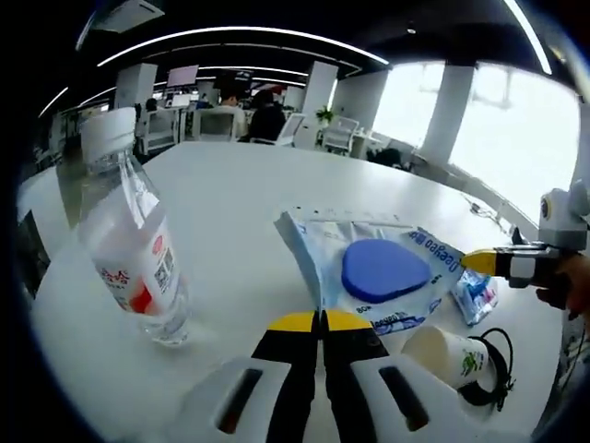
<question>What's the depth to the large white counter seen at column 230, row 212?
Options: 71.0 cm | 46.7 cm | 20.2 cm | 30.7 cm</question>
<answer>30.7 cm</answer>
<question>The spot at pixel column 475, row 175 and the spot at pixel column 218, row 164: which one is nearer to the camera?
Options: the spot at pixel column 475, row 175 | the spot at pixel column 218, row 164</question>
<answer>the spot at pixel column 218, row 164</answer>
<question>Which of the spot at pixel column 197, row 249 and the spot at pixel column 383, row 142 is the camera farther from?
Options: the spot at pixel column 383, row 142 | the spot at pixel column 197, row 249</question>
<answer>the spot at pixel column 383, row 142</answer>
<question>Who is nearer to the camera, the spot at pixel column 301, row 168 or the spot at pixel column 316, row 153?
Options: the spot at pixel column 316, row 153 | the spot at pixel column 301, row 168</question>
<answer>the spot at pixel column 301, row 168</answer>
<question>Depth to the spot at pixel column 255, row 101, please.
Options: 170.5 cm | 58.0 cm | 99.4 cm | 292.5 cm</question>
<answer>170.5 cm</answer>
